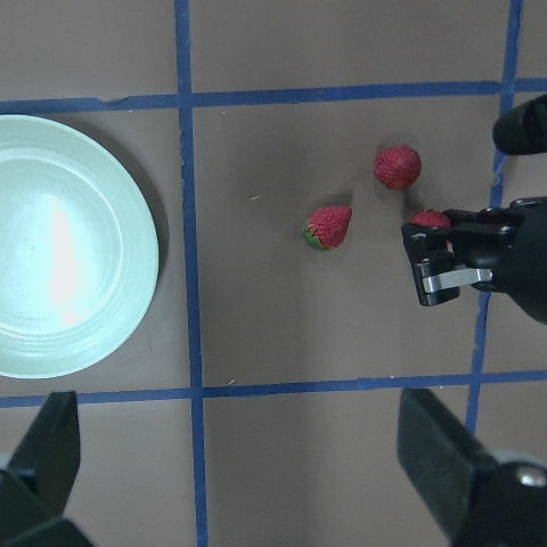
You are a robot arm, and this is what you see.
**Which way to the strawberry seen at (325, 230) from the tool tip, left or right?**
right

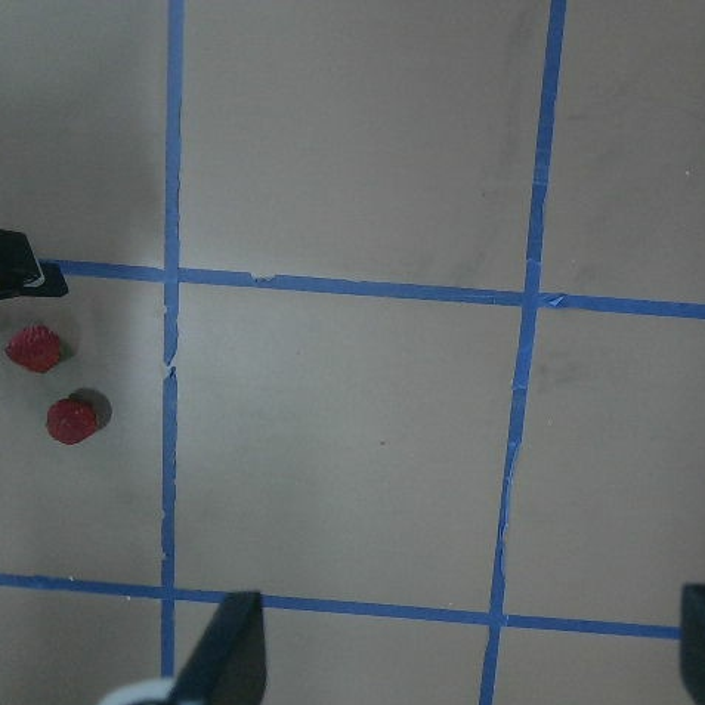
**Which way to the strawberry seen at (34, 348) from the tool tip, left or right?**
left

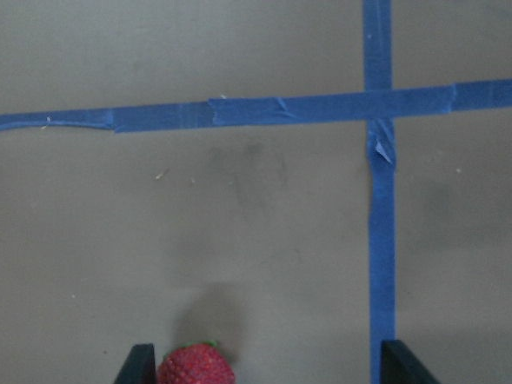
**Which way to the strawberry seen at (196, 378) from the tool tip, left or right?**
left

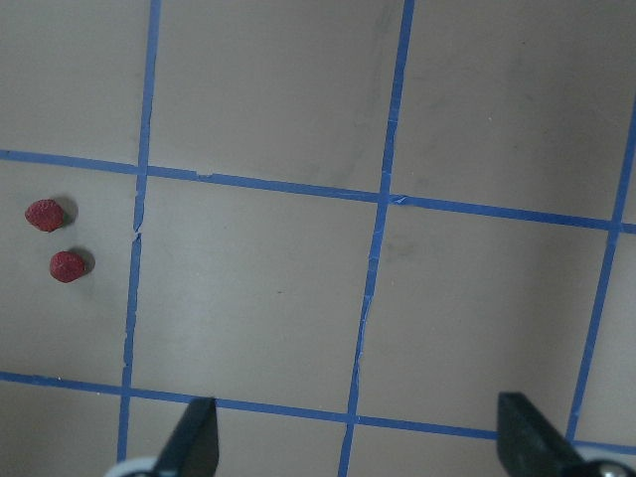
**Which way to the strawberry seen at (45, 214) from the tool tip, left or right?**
left

